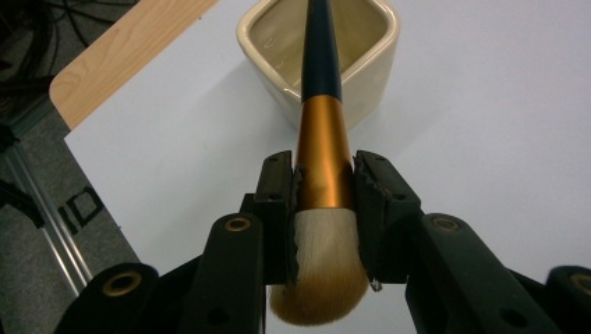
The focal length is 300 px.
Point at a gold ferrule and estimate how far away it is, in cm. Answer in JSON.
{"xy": [322, 159], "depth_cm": 9.8}
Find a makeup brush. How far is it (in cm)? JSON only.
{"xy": [317, 299], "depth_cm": 8.1}
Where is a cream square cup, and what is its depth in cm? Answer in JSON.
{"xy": [272, 25], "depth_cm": 21.2}
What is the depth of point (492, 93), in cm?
26.0
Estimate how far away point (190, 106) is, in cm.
30.9
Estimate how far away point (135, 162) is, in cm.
30.9
